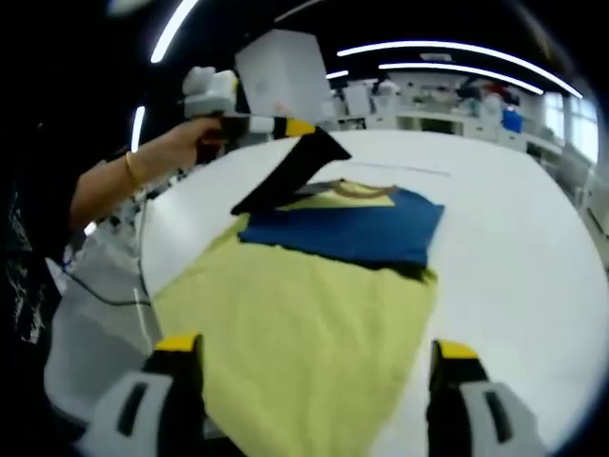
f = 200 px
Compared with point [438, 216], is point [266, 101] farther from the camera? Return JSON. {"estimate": true}
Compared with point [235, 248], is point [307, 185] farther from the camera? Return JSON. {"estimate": true}
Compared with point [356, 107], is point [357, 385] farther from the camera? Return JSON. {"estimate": false}
